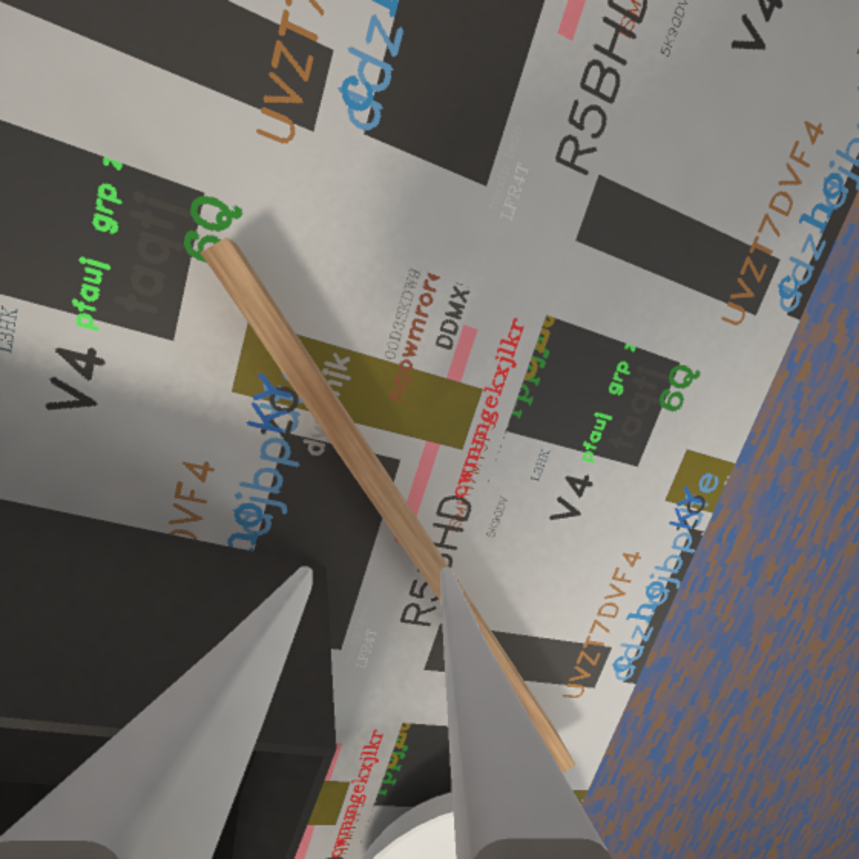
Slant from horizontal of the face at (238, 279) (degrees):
0 degrees
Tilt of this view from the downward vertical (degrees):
20 degrees
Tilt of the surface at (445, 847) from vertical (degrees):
90 degrees
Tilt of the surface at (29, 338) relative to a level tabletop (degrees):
0 degrees
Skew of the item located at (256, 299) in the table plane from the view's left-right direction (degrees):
60 degrees
